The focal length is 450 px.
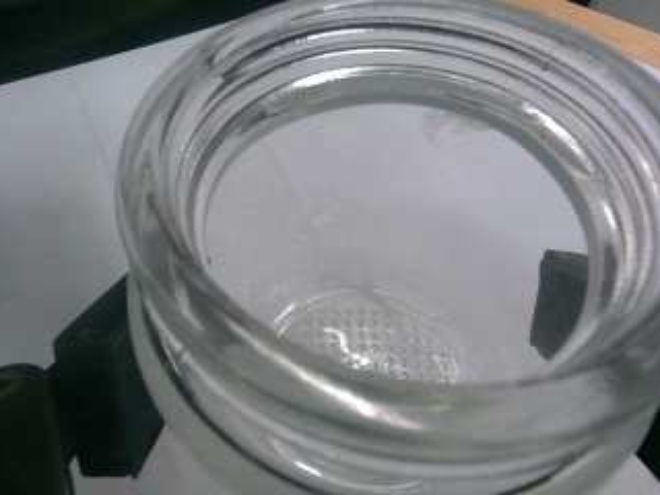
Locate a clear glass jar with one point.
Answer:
(432,217)

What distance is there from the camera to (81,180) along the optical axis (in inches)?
11.84

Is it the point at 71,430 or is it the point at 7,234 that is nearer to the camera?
the point at 71,430

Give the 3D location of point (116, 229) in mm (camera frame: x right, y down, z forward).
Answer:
(-128, -11, 269)

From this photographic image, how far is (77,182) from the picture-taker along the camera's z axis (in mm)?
300

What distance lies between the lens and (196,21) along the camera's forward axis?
0.458 m

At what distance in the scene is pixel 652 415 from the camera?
0.234 ft

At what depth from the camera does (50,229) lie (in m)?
0.272

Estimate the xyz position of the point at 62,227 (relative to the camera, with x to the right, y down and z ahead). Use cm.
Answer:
(-16.3, -1.2, 27.3)

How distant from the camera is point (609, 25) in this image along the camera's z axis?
16.89 inches

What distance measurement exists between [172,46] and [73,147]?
6.05 inches

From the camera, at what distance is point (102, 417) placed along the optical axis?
0.221 ft

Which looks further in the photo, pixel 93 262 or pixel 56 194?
pixel 56 194

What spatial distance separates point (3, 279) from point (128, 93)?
0.188 meters

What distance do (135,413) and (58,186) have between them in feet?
0.920

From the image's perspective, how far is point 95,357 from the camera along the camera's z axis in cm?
6.5

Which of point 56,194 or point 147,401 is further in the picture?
point 56,194

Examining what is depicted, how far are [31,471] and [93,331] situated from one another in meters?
0.022
